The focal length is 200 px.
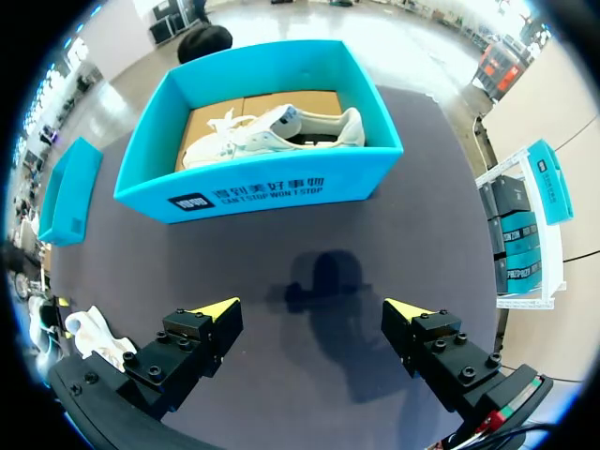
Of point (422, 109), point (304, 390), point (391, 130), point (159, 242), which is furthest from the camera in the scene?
point (422, 109)

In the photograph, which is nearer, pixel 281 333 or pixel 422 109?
pixel 281 333

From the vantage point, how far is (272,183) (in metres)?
0.22

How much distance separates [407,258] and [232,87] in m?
0.49

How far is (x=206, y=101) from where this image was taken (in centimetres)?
33.6

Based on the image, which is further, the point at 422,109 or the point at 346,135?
the point at 422,109

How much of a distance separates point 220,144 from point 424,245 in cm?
36.4

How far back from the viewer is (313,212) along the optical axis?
31.2cm

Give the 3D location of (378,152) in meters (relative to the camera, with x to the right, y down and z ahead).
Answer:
(0.067, -0.081, 0.184)

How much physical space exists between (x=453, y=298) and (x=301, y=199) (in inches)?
13.11

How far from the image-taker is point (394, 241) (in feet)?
1.01

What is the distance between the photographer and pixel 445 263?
0.30 metres

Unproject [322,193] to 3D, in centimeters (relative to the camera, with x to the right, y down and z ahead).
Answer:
(1.4, -5.2, 27.5)

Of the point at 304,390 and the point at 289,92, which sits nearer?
the point at 304,390

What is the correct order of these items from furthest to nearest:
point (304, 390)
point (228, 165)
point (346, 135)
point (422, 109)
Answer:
point (422, 109)
point (304, 390)
point (346, 135)
point (228, 165)

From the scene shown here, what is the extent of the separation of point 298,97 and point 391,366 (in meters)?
0.56

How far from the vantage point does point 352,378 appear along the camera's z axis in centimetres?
25.6

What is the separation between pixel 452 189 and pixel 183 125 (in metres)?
0.61

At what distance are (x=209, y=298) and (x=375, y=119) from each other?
36.2cm

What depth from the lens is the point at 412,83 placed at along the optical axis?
155.1cm

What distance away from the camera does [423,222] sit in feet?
1.04

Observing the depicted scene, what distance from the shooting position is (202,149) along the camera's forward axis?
254 mm

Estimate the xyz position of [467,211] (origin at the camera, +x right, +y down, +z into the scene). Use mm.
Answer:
(333, -42, 331)
